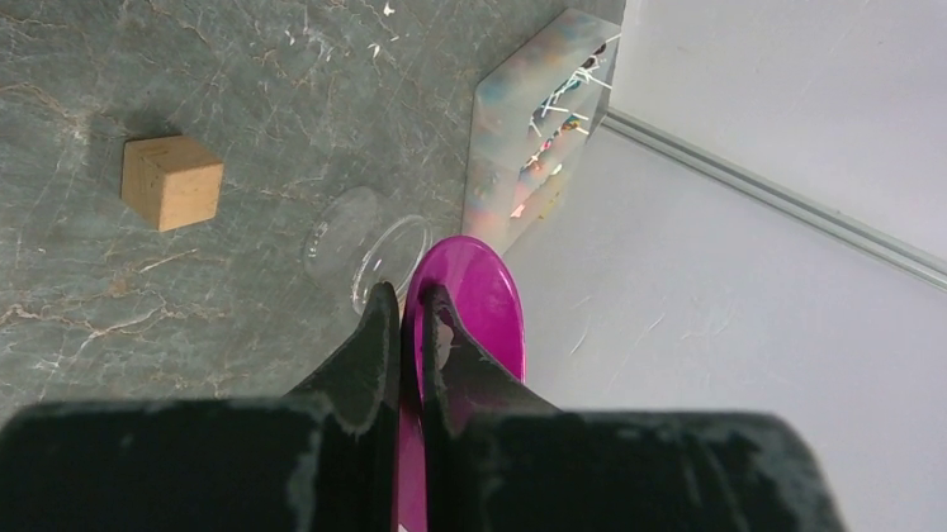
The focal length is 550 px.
> Which is nearer to us in this shot, the purple scoop or the small wooden cube? Reply in plain English.
That's the purple scoop.
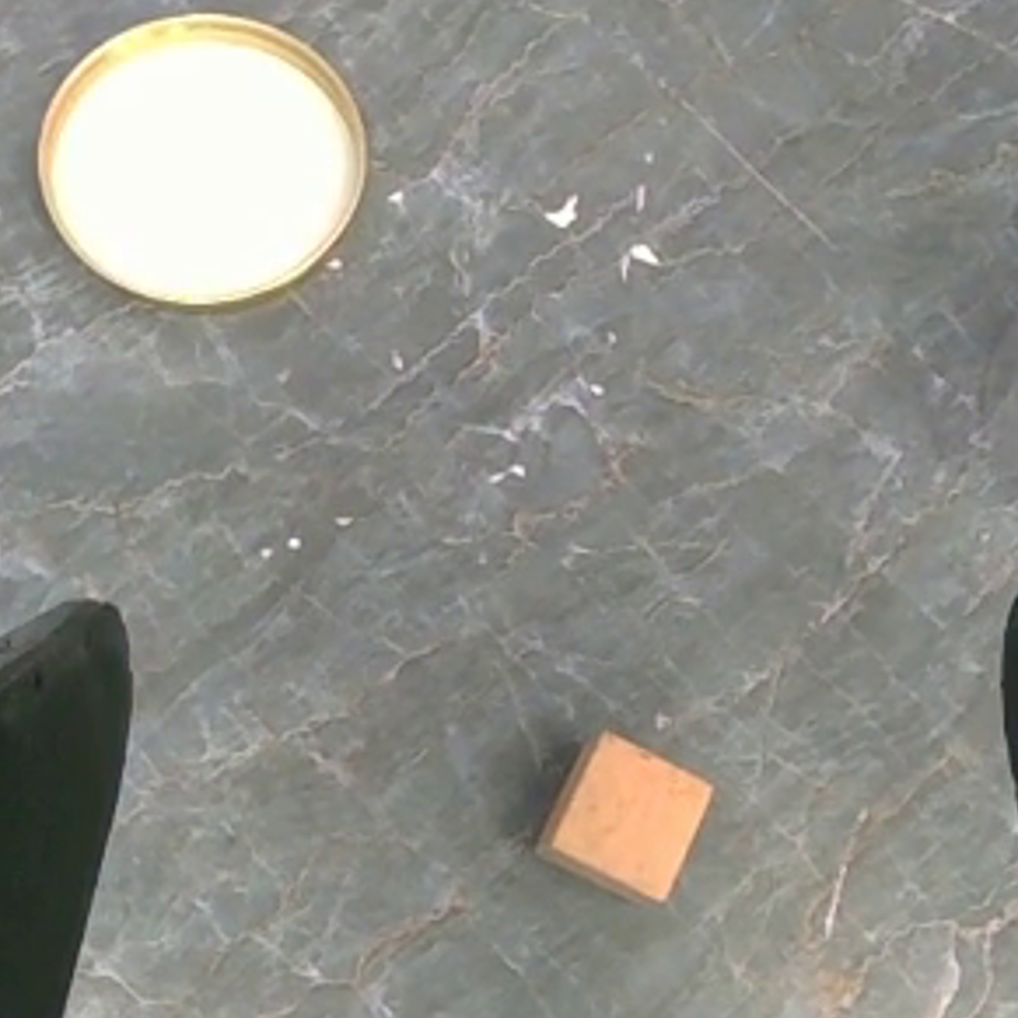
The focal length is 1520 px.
> Which is nearer to us in this shot, the round gold lid or the small wooden cube at column 634, row 806? Reply in plain English.
That's the small wooden cube.
